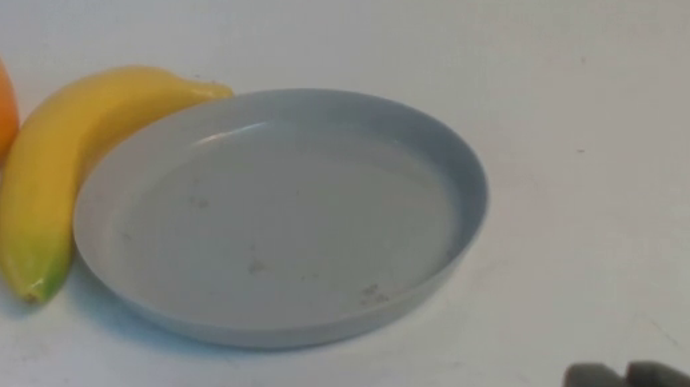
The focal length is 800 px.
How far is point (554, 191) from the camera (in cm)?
38.5
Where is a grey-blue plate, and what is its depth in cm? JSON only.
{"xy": [292, 331], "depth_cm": 29.9}
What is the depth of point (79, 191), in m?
0.370
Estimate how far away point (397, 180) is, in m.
0.388
